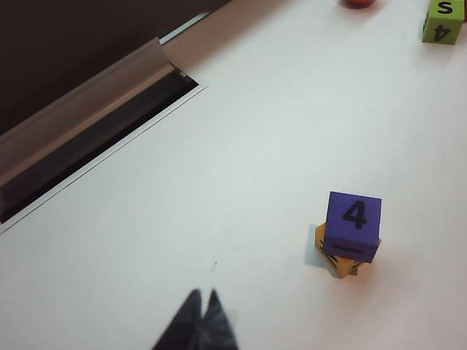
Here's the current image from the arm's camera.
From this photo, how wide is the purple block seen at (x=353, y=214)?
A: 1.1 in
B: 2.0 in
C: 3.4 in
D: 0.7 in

B: 2.0 in

